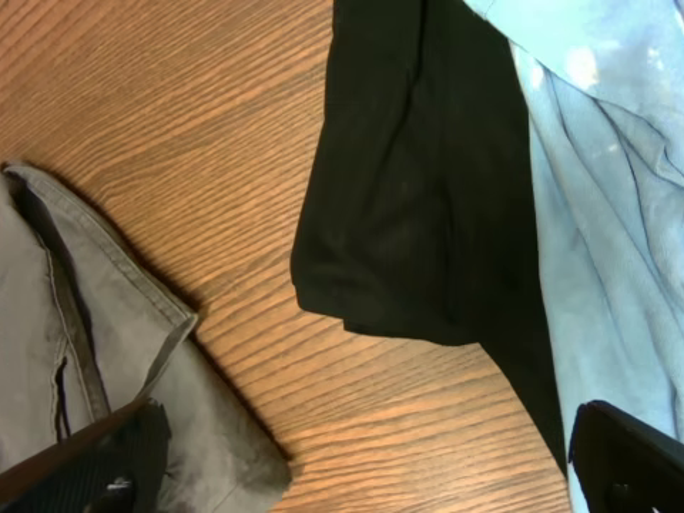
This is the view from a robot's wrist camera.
Which is further into the scene, the surface at [260, 252] or the surface at [542, 197]? Format: JSON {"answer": "surface at [260, 252]"}
Which is further into the scene, the surface at [412, 225] or the surface at [173, 167]? Format: JSON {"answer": "surface at [173, 167]"}
Which is further into the scene, the surface at [432, 47] or the surface at [203, 413]? Format: JSON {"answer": "surface at [203, 413]"}
Could you estimate how far the surface at [509, 156] is from the camera, in cm? No need to be exact. Format: JSON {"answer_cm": 23}
What distance is there between the surface at [203, 413] and the surface at [260, 252], in cm? No need to be exact. Format: JSON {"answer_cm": 12}
